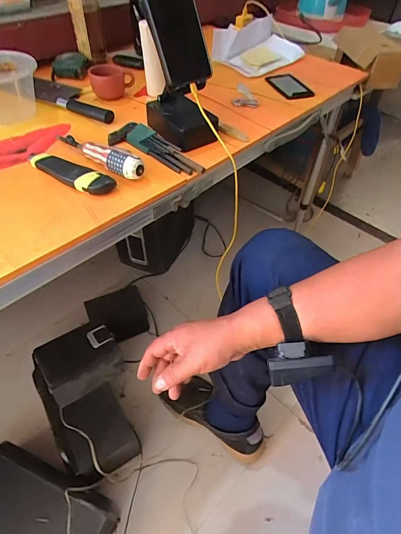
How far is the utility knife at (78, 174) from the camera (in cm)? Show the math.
Opposite edges: (29, 159), (114, 189)
Physical size across the view ~ 12.8 cm
Size in pixels = sqrt((114 - 29)**2 + (189 - 159)**2) = 90 px
Focal length ~ 330 px
Distance = focal length * physical size / size in pixels = 330 * 12.8 / 90 = 46.9 cm
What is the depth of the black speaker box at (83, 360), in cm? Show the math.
Opposite edges: (44, 381), (116, 343)
Physical size across the view ~ 16.3 cm
Size in pixels = sqrt((116 - 44)**2 + (381 - 343)**2) = 81 px
Distance = focal length * physical size / size in pixels = 330 * 16.3 / 81 = 66.4 cm
